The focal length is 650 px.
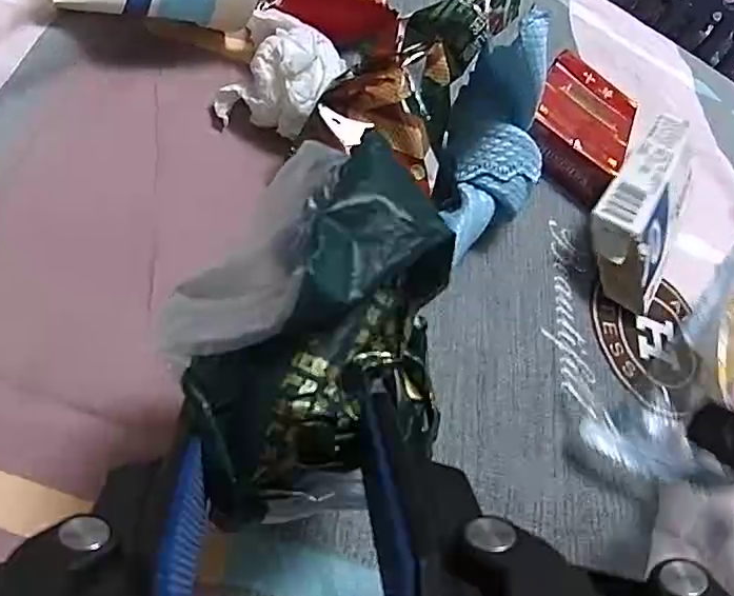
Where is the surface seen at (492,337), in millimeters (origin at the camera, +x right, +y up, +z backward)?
(46, -15, -234)

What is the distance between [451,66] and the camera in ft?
0.765

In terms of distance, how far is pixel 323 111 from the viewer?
0.223m

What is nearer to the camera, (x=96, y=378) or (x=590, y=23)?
(x=96, y=378)

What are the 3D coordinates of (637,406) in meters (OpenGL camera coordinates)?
(0.111, -0.045, -0.247)

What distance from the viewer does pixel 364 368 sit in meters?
0.113

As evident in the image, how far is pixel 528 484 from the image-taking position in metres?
0.207

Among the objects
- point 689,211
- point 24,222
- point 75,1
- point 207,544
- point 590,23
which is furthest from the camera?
point 590,23

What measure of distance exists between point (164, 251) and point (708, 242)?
0.299 meters

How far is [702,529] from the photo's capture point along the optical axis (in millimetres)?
227

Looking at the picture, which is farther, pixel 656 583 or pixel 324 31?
pixel 324 31

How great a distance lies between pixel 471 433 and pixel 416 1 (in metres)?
0.255

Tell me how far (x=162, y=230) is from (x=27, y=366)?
0.065 m

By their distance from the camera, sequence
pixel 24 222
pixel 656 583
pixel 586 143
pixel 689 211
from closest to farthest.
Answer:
pixel 656 583 < pixel 24 222 < pixel 586 143 < pixel 689 211

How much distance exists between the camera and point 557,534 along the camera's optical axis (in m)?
0.201

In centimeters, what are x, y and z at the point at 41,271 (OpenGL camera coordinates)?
(-9.7, 0.7, -17.7)

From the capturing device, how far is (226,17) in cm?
23.7

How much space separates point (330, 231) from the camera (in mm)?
110

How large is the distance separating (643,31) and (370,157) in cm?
47.2

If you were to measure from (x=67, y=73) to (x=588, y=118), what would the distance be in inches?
9.74

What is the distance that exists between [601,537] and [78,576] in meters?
0.189

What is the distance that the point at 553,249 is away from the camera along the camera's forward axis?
0.276 metres

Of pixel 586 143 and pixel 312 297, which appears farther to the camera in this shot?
pixel 586 143
